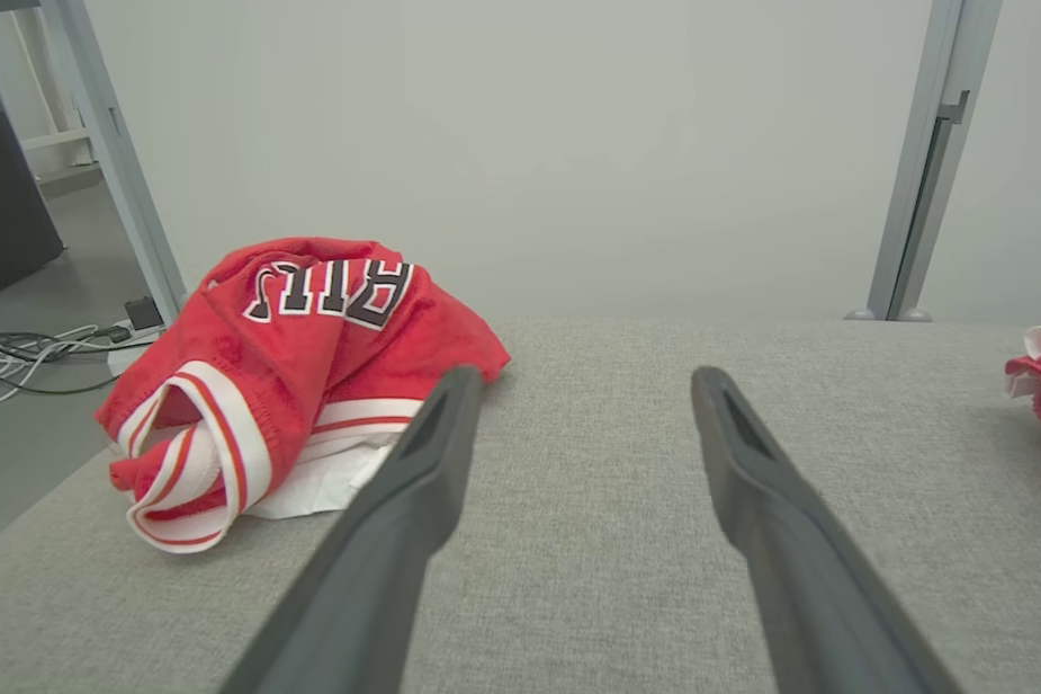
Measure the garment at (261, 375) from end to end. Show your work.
Real size ≈ 17.3 cm
Endpoints: (127, 454), (430, 278)
Size in pixels = √((430 - 127)² + (454 - 278)²) = 350 px
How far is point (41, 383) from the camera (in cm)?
104.2
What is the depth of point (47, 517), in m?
0.274
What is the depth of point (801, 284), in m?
0.694
